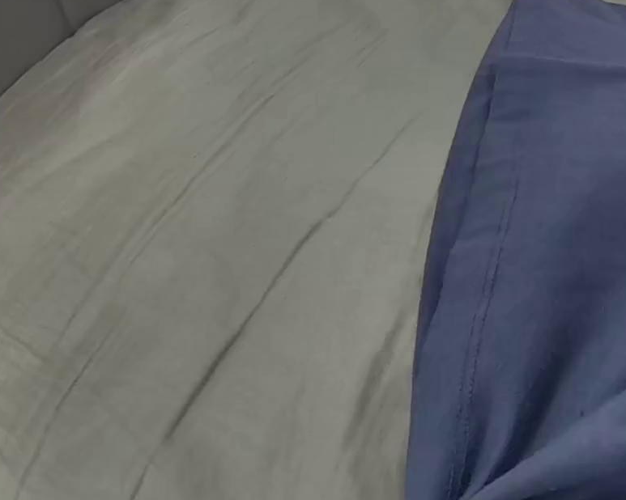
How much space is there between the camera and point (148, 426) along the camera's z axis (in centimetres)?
14.4

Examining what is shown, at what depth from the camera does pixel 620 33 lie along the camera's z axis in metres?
0.25

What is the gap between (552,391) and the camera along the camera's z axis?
11.6 centimetres

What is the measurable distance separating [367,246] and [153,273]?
0.09 metres

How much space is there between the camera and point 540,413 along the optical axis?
0.11m

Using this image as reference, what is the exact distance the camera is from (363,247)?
16.9 centimetres

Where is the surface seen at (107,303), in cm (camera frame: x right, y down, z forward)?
(-8.8, 1.8, 18.7)

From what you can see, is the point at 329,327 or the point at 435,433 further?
the point at 329,327

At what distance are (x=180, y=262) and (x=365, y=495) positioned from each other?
119 millimetres

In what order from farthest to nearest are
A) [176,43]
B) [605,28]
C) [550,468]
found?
[176,43] > [605,28] > [550,468]

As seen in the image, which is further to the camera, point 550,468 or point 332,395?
point 332,395

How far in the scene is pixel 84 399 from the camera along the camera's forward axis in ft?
0.52

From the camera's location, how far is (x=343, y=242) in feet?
0.57

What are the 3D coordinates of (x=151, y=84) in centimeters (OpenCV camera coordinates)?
(-12.2, -12.3, 32.3)

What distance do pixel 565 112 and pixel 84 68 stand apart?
419 mm

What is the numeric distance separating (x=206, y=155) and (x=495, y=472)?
19.8 centimetres

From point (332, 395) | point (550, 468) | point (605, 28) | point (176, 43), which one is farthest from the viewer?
point (176, 43)

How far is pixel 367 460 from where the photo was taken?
119 millimetres

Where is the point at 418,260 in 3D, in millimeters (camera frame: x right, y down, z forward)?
(36, 3, 158)

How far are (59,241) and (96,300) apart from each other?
62 mm

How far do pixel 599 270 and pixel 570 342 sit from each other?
0.03 metres

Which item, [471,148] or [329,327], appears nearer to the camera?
[329,327]

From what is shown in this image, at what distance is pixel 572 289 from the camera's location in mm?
135
